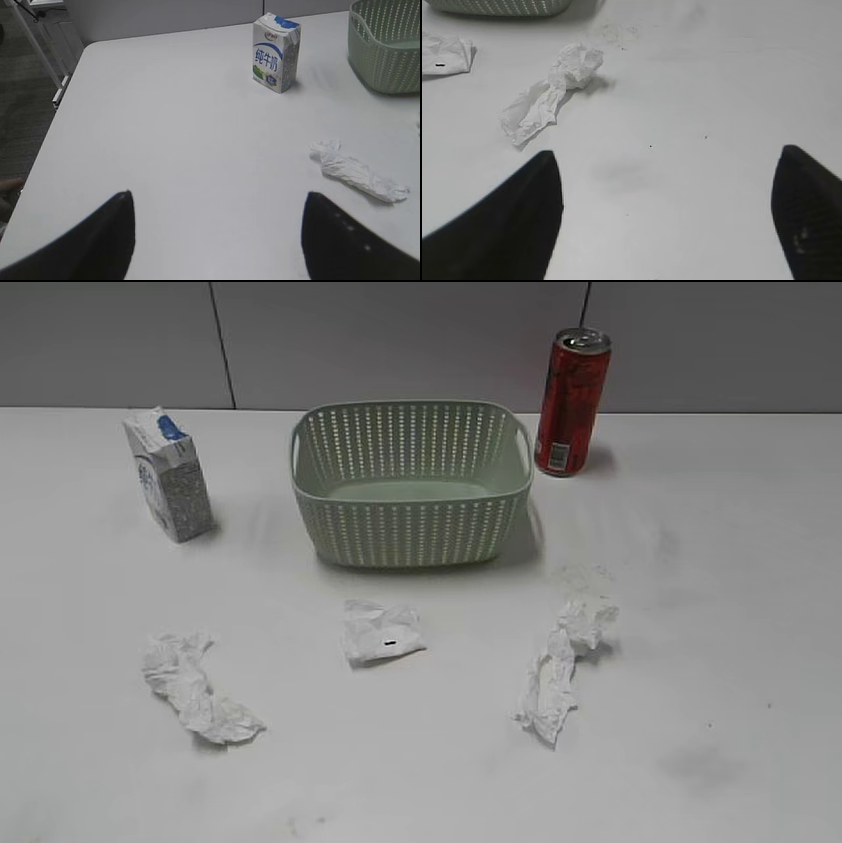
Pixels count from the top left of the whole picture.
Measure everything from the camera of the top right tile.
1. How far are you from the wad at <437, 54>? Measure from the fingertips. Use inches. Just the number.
16.2
